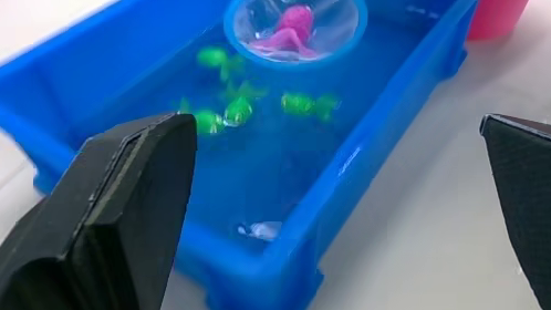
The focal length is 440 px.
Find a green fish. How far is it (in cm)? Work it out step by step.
Pixel: (295, 103)
Opposite edges: (281, 105), (335, 109)
Apparent size = √((335 - 281)² + (109 - 105)²) = 54 px
Real size ≈ 3.5 cm
Depth = focal length · real size / apparent size = 440 · 3.5 / 54 = 28.5 cm
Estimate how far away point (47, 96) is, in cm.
23.5
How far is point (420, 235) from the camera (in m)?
0.234
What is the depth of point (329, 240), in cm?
22.3
